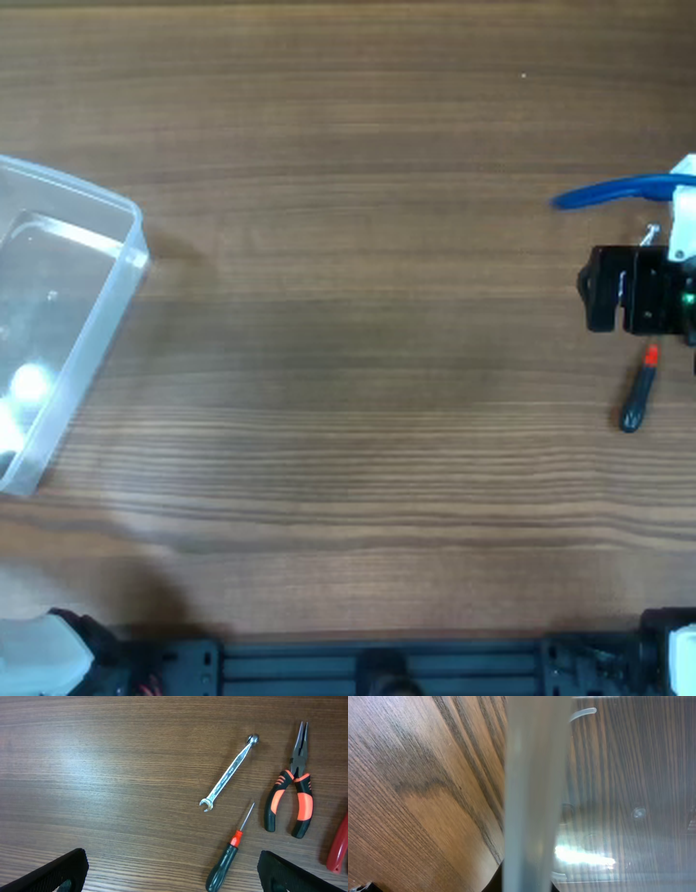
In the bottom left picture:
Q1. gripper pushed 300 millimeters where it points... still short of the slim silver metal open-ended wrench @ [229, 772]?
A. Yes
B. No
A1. B

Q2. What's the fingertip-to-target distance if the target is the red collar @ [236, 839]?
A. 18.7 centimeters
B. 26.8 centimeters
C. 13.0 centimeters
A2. A

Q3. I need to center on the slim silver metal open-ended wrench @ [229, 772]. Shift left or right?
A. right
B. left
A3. A

